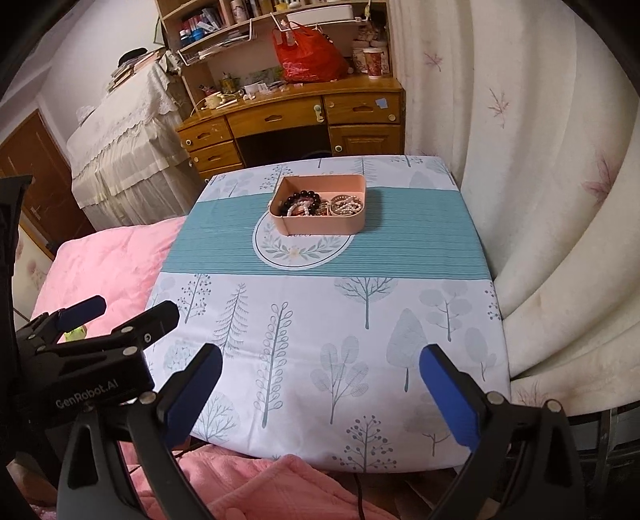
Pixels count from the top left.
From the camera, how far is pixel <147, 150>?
roughly 1027 millimeters
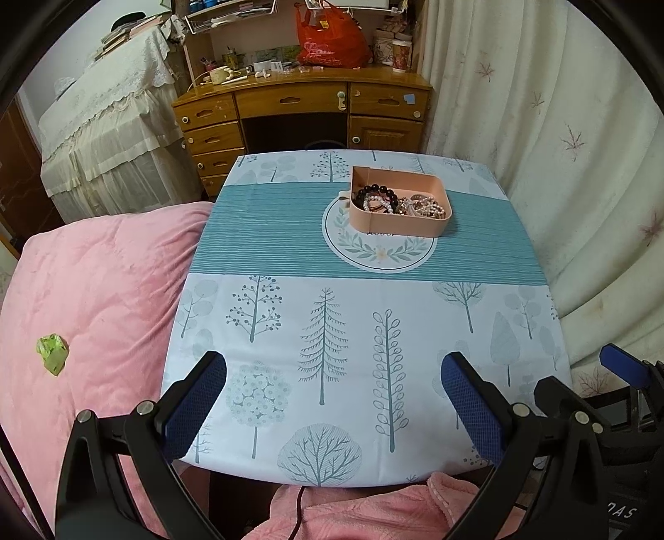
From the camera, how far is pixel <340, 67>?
roughly 876 millimeters
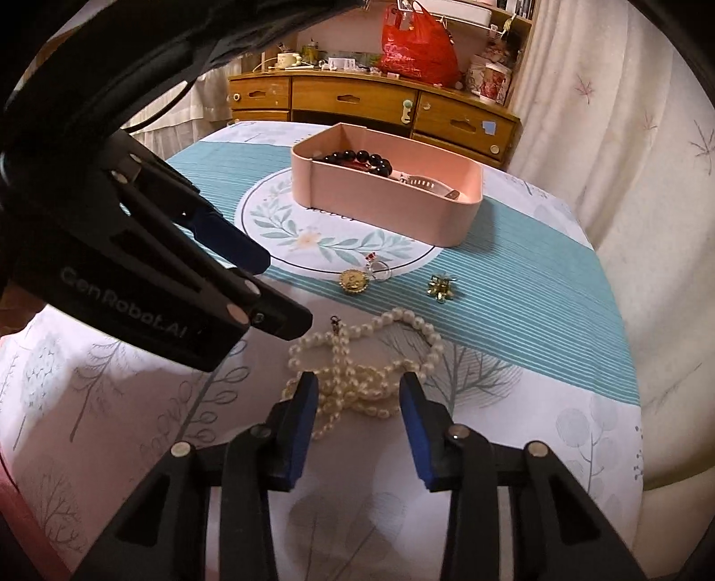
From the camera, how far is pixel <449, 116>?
roughly 719 millimeters
